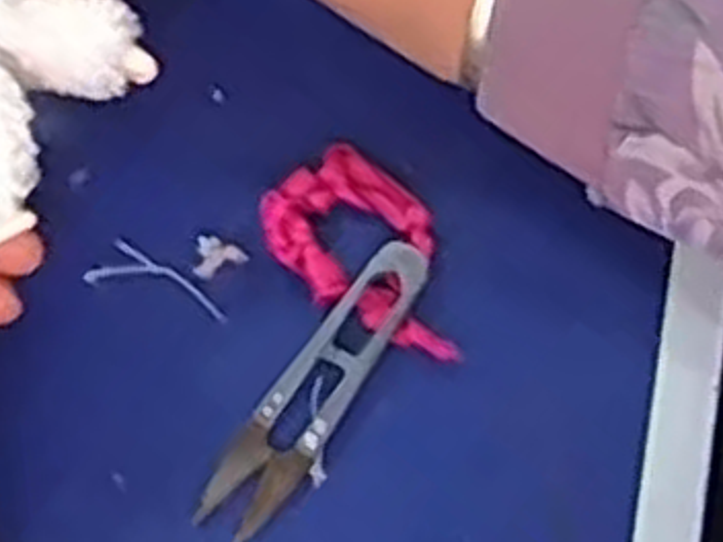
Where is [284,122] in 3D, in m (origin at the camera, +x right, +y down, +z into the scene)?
(-0.025, -0.049, 0.461)

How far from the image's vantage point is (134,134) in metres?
0.460

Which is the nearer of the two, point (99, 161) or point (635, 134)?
point (635, 134)

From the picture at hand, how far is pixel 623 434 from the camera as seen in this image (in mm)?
421

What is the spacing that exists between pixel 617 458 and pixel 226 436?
0.388 feet

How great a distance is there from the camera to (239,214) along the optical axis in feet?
1.480

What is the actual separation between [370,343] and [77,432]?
9.3 centimetres

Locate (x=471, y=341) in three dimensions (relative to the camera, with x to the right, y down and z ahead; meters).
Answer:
(0.033, 0.022, 0.428)

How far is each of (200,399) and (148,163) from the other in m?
0.080

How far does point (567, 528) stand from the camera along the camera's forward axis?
1.366 feet

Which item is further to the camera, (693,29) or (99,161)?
(99,161)

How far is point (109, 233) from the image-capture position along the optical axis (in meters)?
0.450

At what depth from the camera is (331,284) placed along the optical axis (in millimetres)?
436

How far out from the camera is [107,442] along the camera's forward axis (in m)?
0.428

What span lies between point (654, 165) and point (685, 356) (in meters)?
0.064

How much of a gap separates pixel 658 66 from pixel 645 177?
1.31 inches

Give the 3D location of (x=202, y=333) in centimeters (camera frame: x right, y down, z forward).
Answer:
(-5.0, 2.0, 44.2)

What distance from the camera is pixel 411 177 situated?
45.1 centimetres

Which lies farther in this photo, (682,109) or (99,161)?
(99,161)

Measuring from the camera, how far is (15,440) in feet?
1.388

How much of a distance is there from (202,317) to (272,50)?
0.093 m
